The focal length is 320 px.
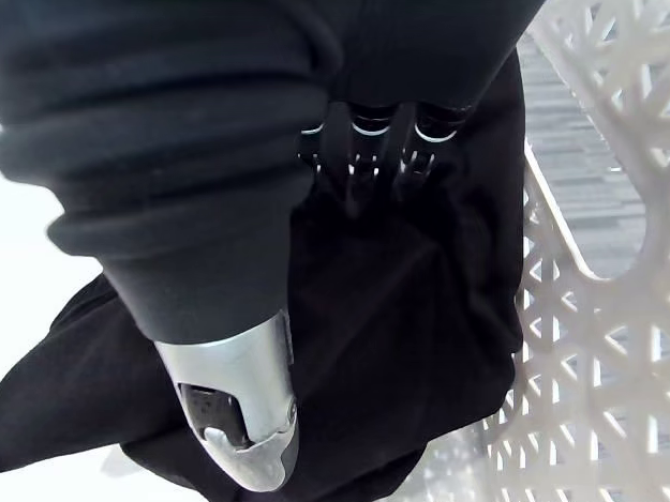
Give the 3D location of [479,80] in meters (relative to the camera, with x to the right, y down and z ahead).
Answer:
(0.030, -0.035, 0.070)

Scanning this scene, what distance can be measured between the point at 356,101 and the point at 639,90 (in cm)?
8.4

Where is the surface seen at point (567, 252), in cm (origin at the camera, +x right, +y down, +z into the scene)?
(8.2, 0.0, 11.5)

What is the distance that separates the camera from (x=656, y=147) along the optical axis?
0.293ft

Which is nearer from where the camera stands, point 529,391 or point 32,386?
point 32,386

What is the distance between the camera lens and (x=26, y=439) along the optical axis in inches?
4.38

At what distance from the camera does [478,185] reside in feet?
0.418

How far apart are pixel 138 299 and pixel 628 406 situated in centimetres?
13.8

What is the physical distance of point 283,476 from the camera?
0.082 m

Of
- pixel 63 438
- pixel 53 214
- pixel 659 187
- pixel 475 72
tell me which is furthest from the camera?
pixel 53 214

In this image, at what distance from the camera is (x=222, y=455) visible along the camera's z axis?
0.073m

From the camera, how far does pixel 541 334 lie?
0.453ft

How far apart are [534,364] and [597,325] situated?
0.105 ft

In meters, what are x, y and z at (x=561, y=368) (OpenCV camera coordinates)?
(0.092, 0.048, 0.131)

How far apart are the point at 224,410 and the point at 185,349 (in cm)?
1.7

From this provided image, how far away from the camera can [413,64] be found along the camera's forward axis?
65mm

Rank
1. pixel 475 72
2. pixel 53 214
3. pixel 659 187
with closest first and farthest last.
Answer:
pixel 475 72 → pixel 659 187 → pixel 53 214

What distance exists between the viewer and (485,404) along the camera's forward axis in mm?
156

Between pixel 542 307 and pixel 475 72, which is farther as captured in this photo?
pixel 542 307

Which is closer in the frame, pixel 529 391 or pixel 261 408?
pixel 261 408

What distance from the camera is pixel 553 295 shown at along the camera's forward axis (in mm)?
129

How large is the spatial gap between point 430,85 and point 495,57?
0.041ft
